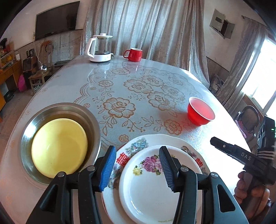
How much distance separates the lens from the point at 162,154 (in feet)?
0.36

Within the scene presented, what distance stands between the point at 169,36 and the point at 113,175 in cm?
192.4

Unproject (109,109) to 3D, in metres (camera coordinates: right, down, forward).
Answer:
(-0.076, -0.029, 0.280)

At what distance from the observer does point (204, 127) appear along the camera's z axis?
318 millimetres

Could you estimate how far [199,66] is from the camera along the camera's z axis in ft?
5.07

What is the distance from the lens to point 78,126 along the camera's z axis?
173 millimetres

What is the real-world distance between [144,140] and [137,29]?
1.81m

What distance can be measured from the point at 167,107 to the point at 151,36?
1.67m

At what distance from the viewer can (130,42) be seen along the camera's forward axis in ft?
4.49

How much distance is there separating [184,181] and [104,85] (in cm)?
37.6

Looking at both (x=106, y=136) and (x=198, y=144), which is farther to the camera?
(x=198, y=144)

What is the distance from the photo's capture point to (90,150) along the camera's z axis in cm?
15.4

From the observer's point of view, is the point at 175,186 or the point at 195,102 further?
the point at 195,102

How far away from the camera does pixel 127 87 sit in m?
0.38

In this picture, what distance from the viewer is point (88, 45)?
405 mm

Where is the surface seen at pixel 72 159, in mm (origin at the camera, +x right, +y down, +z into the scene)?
(-118, 71, 160)

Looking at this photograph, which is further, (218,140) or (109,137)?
(109,137)
